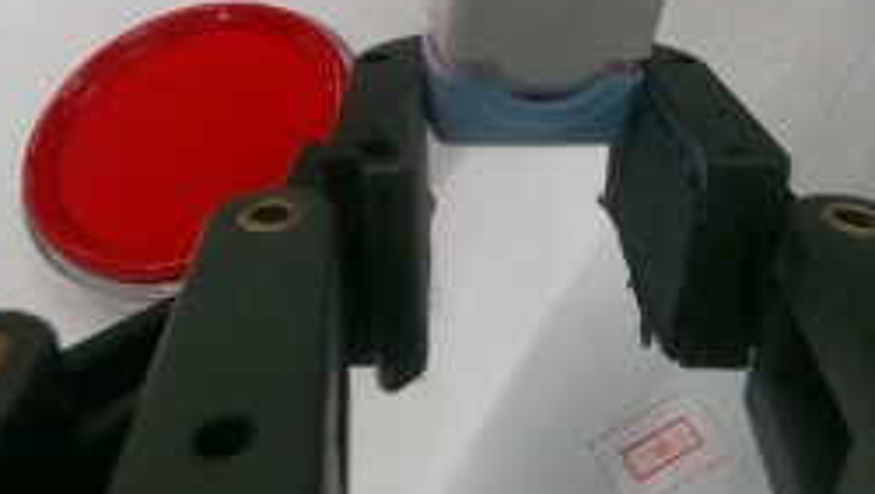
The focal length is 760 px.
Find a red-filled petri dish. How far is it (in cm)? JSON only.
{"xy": [176, 124], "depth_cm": 17.2}
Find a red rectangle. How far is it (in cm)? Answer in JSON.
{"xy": [673, 443], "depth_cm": 13.3}
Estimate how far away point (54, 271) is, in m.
0.170
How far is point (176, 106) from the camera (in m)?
0.174
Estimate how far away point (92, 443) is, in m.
0.066
